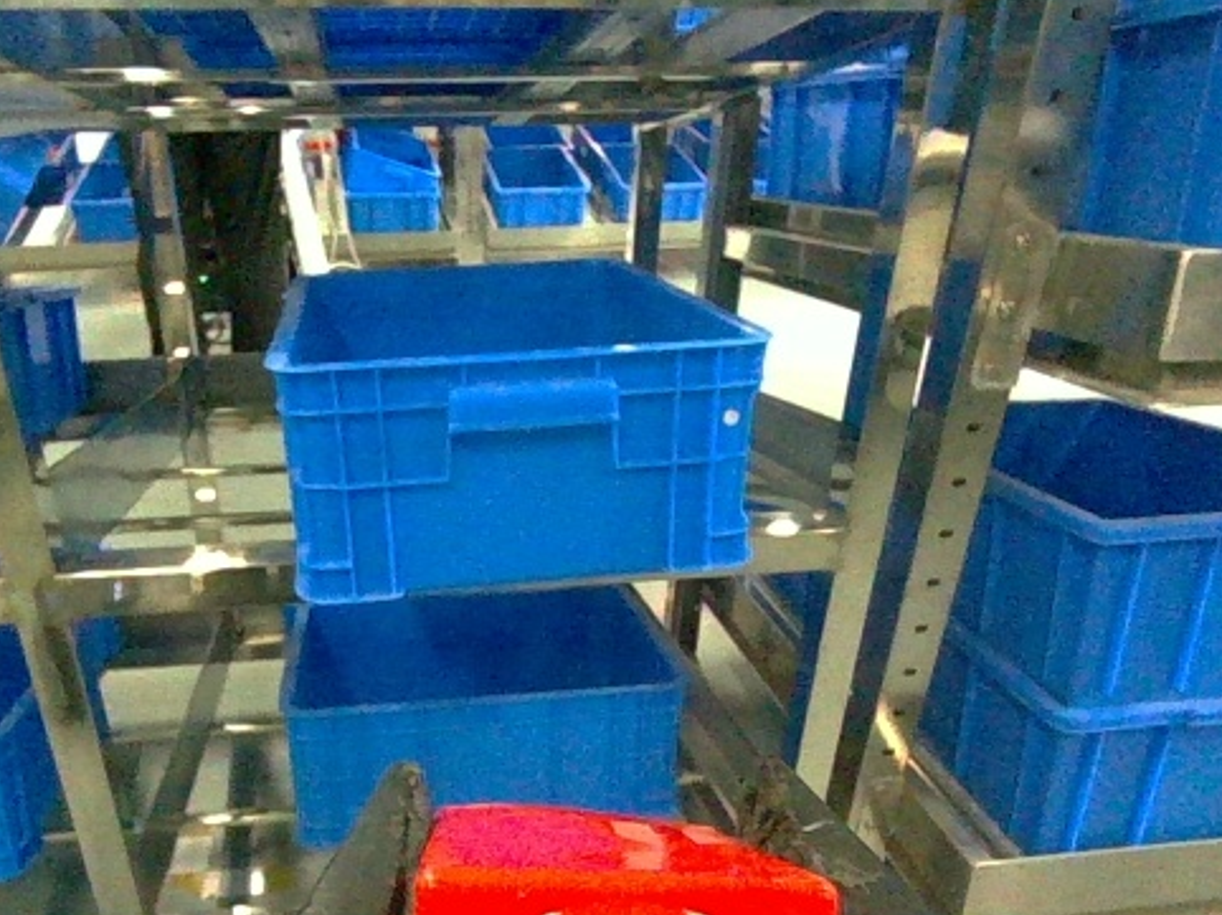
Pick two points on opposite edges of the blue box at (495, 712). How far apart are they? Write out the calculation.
Physical size ≈ 40.0 cm
Endpoints: (289, 728), (683, 699)
Apparent size = √((683 - 289)² + (728 - 699)²) = 395 px
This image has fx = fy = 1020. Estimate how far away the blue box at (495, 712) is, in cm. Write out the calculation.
Distance from the camera = focal length · physical size / apparent size = 1020 · 40.0 / 395 = 103.3 cm
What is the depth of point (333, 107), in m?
1.069
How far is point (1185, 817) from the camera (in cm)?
95.0
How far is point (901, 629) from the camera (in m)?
0.931
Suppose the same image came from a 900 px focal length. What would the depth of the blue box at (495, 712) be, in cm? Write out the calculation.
Distance from the camera = focal length · physical size / apparent size = 900 · 40.0 / 395 = 91.1 cm
